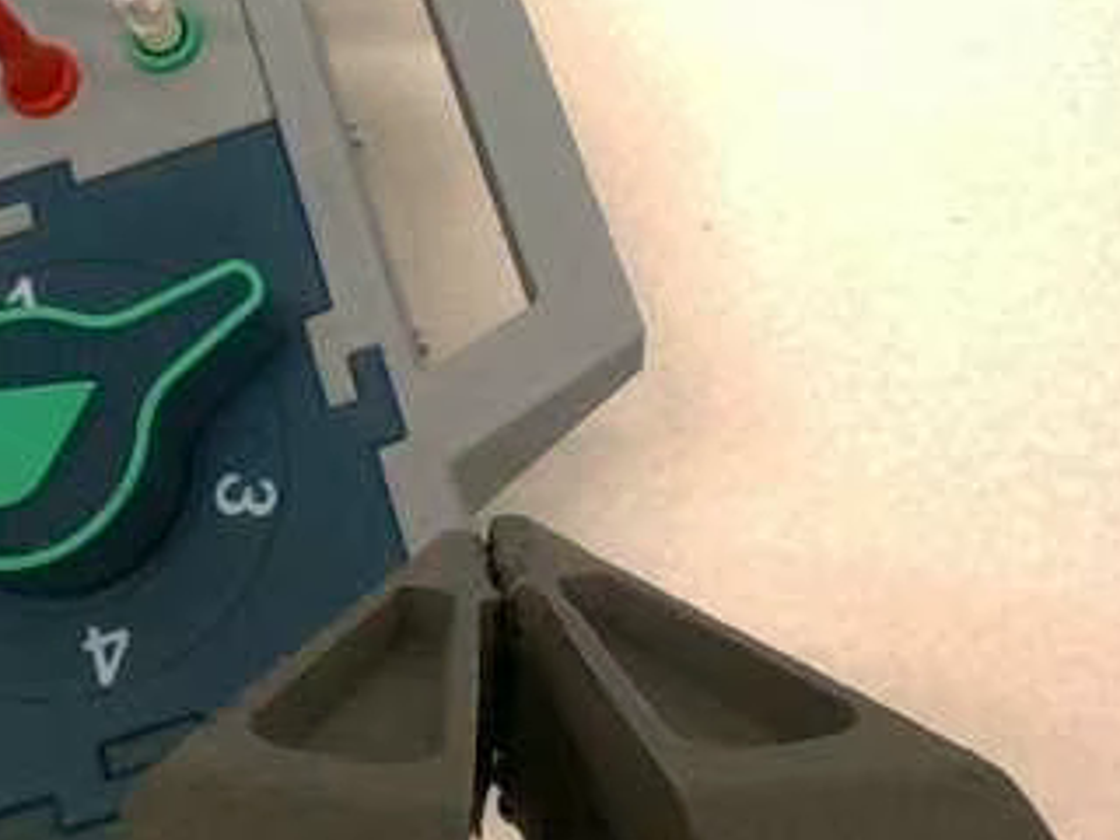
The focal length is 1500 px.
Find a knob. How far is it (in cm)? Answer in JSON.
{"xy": [57, 404], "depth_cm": 22.5}
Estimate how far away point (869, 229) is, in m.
0.33
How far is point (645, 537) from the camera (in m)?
0.32
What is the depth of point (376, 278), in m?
0.25
